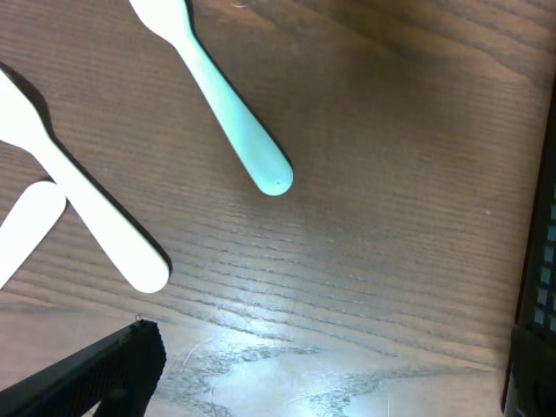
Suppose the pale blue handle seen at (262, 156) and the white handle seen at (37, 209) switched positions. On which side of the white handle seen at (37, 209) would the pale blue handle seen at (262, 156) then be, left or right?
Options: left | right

left

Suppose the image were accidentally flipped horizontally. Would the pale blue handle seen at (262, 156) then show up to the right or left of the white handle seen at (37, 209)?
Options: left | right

left

